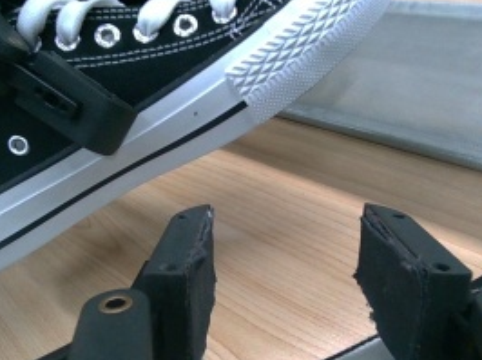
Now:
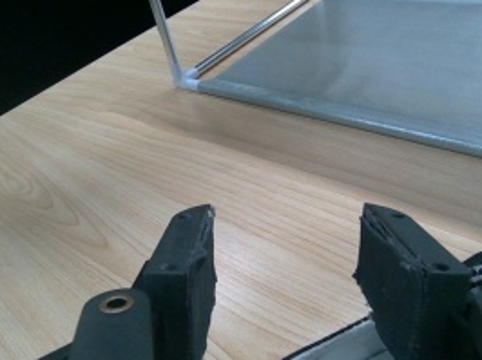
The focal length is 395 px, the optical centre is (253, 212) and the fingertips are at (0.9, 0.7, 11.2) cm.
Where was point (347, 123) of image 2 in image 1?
[358, 136]
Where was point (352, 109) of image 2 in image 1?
[363, 121]
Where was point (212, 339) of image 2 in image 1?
[224, 344]
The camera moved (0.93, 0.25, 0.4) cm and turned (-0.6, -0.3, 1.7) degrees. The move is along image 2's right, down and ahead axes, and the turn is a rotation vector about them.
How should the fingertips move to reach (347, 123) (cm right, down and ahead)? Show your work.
Match in image 1: (358, 136)
Lens distortion: small
Corrected for the turn = (358, 136) rotated by (0.6, 0.3, -1.7) degrees = (358, 128)
Parallax in x = 358 - 347 = 11 px
Pixels from centre = 358 - 253 = 105 px
Depth = (focal length * move right - pixels from centre * move ahead) / parallax = (395 * 0.93 - 105 * 0.4) / 11 = (367.35 - 42) / 11 = 325.35 / 11 = 29.6 cm
Right of the camera = (x - centre x) * depth / focal length = (347 - 253) * 29.6 / 395 = 7.0 cm
Down from the camera = (y - centre y) * depth / focal length = (123 - 212) * 29.6 / 395 = -6.7 cm
From the fingertips = (right, down, depth) - fingertips = (7.0, -6.7, 29.6) - (0.9, 0.7, 11.2) = (6.1, -7.4, 18.4) cm
Is that point where the fingertips would close? no
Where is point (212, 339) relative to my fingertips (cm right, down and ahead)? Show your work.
Match in image 1: (224, 344)
Lens distortion: small
Corrected for the turn = (224, 344) rotated by (0.6, 0.3, -1.7) degrees = (230, 340)
Parallax in x = 230 - 212 = 18 px
Pixels from centre = 230 - 253 = -23 px
Depth = (focal length * move right - pixels from centre * move ahead) / parallax = (395 * 0.93 - (-23) * 0.4) / 18 = (367.35 - (-9.2)) / 18 = 376.55 / 18 = 20.9 cm
Right of the camera = (x - centre x) * depth / focal length = (212 - 253) * 20.9 / 395 = -2.2 cm
Down from the camera = (y - centre y) * depth / focal length = (339 - 212) * 20.9 / 395 = 6.7 cm
From the fingertips = (right, down, depth) - fingertips = (-2.2, 6.7, 20.9) - (0.9, 0.7, 11.2) = (-3.1, 6.0, 9.7) cm
Is that point where the fingertips would close? no
